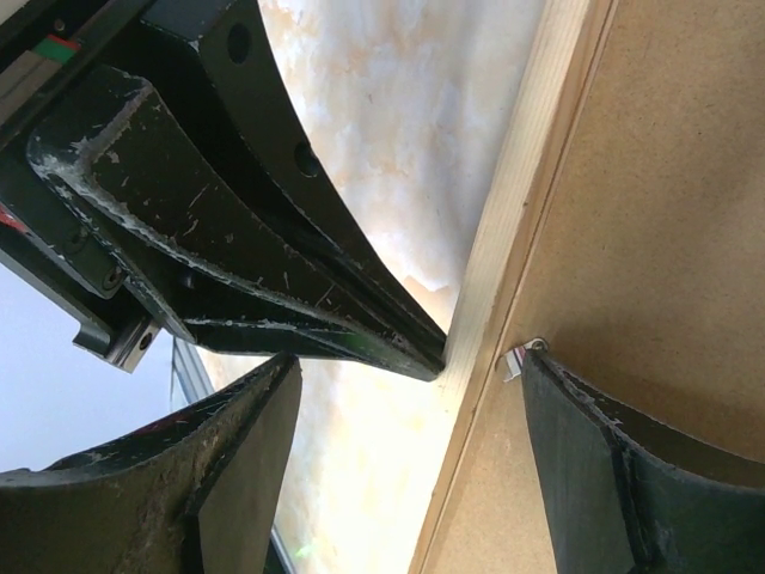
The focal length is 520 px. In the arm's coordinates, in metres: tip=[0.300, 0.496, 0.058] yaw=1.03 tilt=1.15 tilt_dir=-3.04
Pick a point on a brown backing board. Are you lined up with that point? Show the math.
Brown backing board: pixel (726, 287)
Spot straight below the gripper: (468, 354)
Offset right in the picture ≈ 0.072 m
Offset up in the picture ≈ 0.024 m
Picture right, in the arm's axes = (cos(yaw), sin(yaw)) = (cos(1.03), sin(1.03)) = (0.515, 0.857)
Picture up, in the arm's axes = (-sin(yaw), cos(yaw)) = (-0.857, 0.515)
Move = offset right × picture right + offset up × picture up = 0.072 × (0.515, 0.857) + 0.024 × (-0.857, 0.515) = (0.017, 0.074) m
Goal = tip + move = (0.300, 0.496) + (0.017, 0.074) = (0.317, 0.570) m
Length of the move = √(0.017² + 0.074²) = 0.076 m
Lined up (within 0.02 m)? 0.076 ≥ 0.02, so no
